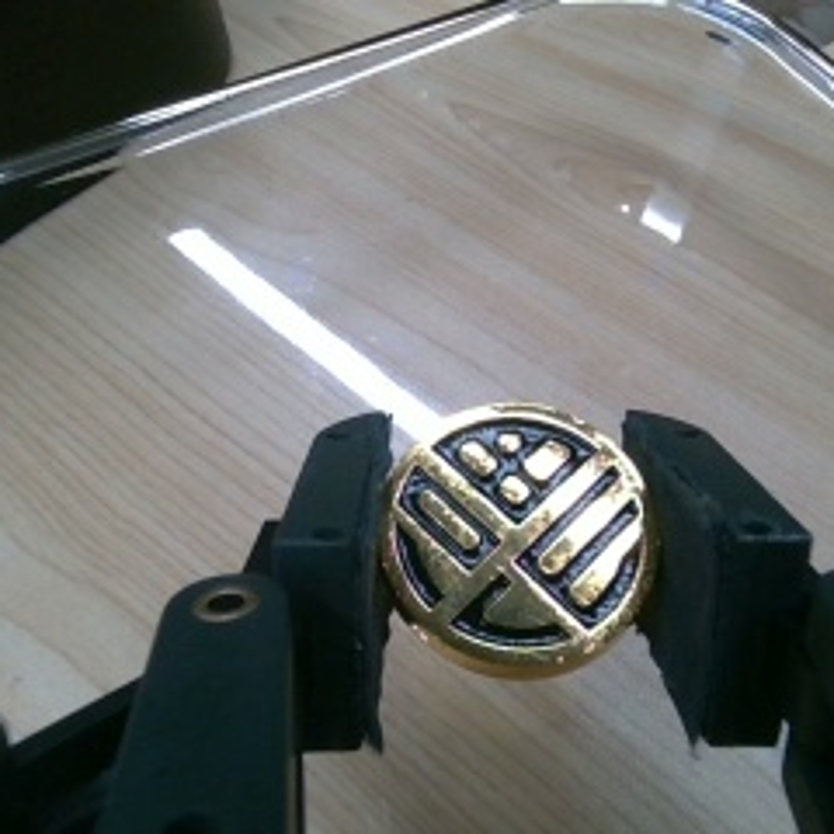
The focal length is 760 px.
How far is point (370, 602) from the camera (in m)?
0.075
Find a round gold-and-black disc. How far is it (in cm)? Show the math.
Pixel: (516, 547)
Edges: (387, 540), (648, 540)
Size in the image = 648 - 387 = 261 px
Real size ~ 2.8 cm
Depth = focal length * real size / size in the image = 760 * 2.8 / 261 = 8.2 cm
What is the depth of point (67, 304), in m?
0.186
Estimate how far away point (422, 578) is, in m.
0.080
